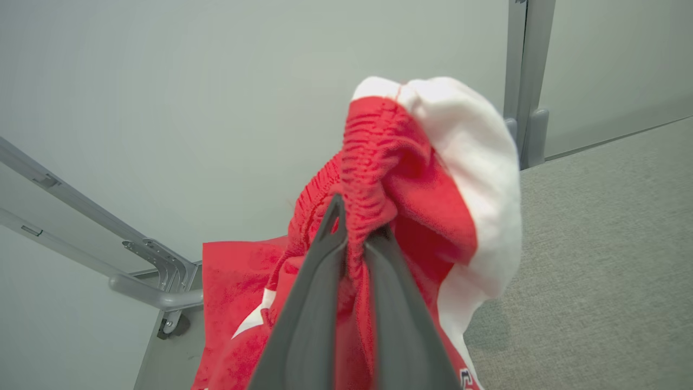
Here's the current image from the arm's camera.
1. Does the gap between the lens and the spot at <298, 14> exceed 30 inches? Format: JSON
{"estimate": false}
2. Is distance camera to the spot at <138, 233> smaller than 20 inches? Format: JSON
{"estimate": false}
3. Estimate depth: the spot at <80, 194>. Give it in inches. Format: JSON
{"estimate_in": 23.5}
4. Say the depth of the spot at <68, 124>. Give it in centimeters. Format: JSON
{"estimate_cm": 49.2}
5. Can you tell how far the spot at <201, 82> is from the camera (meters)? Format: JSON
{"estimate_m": 0.455}
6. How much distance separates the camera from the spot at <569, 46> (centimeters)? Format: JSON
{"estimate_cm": 44.3}
